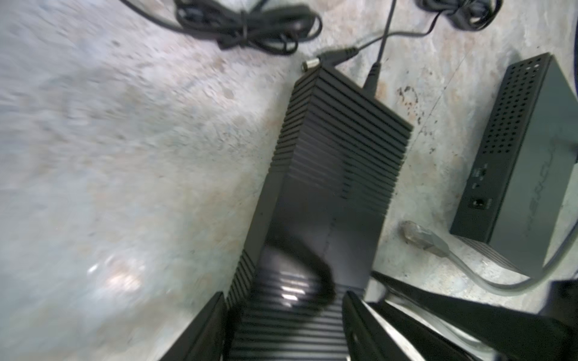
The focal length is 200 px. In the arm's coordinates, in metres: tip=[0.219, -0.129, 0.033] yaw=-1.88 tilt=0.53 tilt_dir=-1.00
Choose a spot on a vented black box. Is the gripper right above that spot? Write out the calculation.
Vented black box: pixel (515, 149)
Spot straight below the gripper: (282, 302)
Error right in the picture: about 0.196 m
Error up in the picture: about 0.072 m
Picture right, in the arm's axes = (cos(yaw), sin(yaw)) = (cos(-1.88), sin(-1.88)) = (-0.304, -0.953)
Picture up, in the arm's axes = (-sin(yaw), cos(yaw)) = (0.953, -0.304)
Move = error right * picture right + error up * picture up = 0.196 * (-0.304, -0.953) + 0.072 * (0.953, -0.304) = (0.009, -0.209) m
Goal = tip + move = (0.219, -0.129) + (0.009, -0.209) = (0.228, -0.338) m
Length of the move = sqrt(0.009^2 + (-0.209)^2) = 0.209 m
Lined up (within 0.02 m)? 0.209 >= 0.02, so no
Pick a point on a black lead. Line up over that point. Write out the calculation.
Black lead: pixel (373, 74)
Spot straight below the gripper: (282, 302)
Error right in the picture: about 0.072 m
Error up in the picture: about 0.115 m
Picture right, in the arm's axes = (cos(yaw), sin(yaw)) = (cos(-1.88), sin(-1.88)) = (-0.304, -0.953)
Picture up, in the arm's axes = (-sin(yaw), cos(yaw)) = (0.953, -0.304)
Move = error right * picture right + error up * picture up = 0.072 * (-0.304, -0.953) + 0.115 * (0.953, -0.304) = (0.088, -0.104) m
Goal = tip + move = (0.219, -0.129) + (0.088, -0.104) = (0.307, -0.233) m
Length of the move = sqrt(0.088^2 + (-0.104)^2) = 0.136 m
Lined up to begin with (within 0.02 m)? 0.136 >= 0.02, so no
